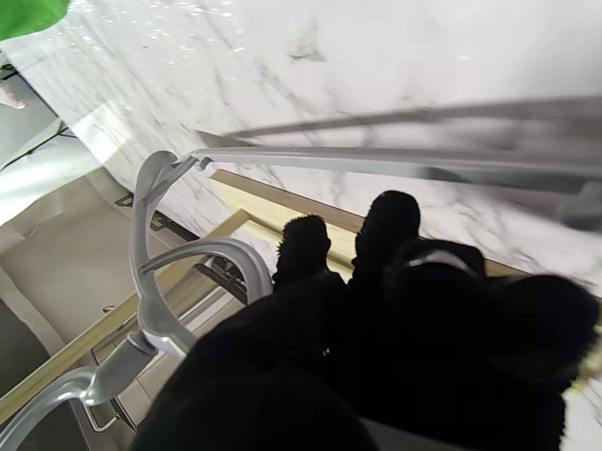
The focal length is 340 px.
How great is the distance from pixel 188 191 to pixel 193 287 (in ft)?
0.809

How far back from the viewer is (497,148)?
0.130 m

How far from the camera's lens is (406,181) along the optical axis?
0.591 ft

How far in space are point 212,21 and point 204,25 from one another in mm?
11

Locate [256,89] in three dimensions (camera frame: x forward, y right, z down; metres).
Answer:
(0.218, -0.027, -0.083)

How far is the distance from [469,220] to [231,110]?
181mm

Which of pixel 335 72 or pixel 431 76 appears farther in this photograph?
pixel 335 72

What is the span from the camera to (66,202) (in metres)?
0.850

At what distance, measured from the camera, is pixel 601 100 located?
0.096 meters

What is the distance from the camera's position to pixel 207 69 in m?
0.240

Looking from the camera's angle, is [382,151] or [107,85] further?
[107,85]

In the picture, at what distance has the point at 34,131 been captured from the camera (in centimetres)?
313.5

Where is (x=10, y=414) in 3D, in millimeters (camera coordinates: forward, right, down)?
(276, -225, 147)

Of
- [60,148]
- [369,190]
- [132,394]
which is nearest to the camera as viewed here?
[369,190]

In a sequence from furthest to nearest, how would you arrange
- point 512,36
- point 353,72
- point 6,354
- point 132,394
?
point 6,354, point 132,394, point 353,72, point 512,36

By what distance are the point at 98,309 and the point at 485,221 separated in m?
0.734

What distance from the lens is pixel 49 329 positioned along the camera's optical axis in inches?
26.15

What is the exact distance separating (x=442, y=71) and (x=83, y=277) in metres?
0.782

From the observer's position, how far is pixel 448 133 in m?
0.141

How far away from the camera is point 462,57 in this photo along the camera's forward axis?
0.384 ft

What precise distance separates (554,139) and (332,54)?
0.098 m

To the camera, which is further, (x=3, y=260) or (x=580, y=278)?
(x=3, y=260)

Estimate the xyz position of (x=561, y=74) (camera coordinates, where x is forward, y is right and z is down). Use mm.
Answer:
(99, 79, -46)
